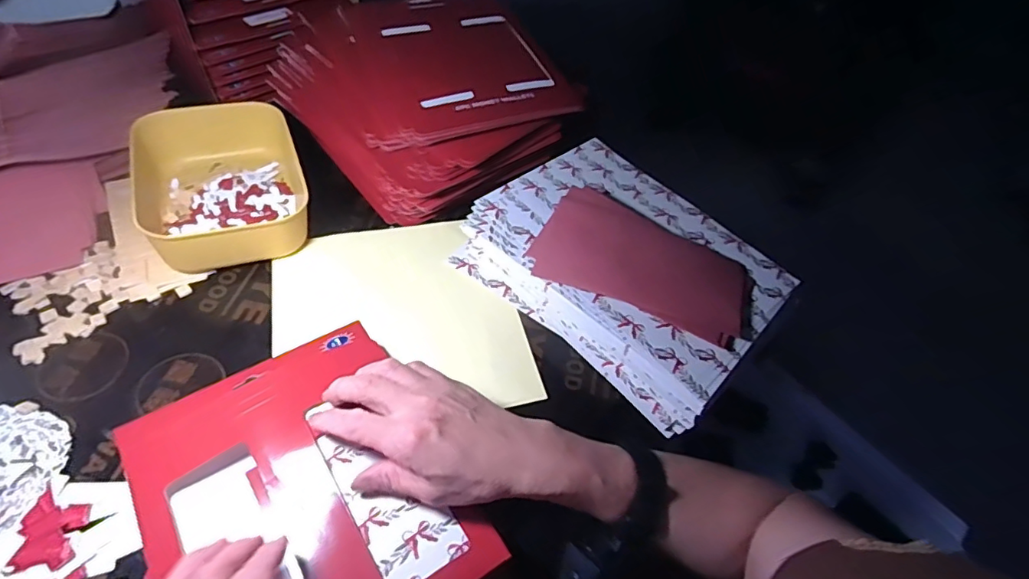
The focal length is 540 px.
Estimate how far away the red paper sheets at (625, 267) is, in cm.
48.5
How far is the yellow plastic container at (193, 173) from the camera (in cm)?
52.7
